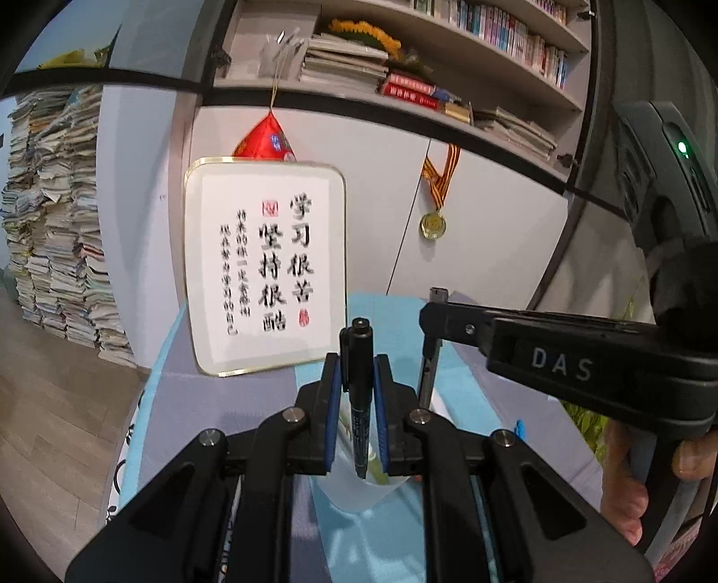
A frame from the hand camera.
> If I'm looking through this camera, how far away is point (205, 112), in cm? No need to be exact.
About 41 cm from the camera.
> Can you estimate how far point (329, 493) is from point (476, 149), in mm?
Around 713 mm.
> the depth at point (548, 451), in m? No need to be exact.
That's 0.26 m.
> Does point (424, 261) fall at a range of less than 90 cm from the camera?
yes
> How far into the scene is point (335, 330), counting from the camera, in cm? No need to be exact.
Roughly 35 cm from the viewpoint.
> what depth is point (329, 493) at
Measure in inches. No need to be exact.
Its depth is about 7 in.
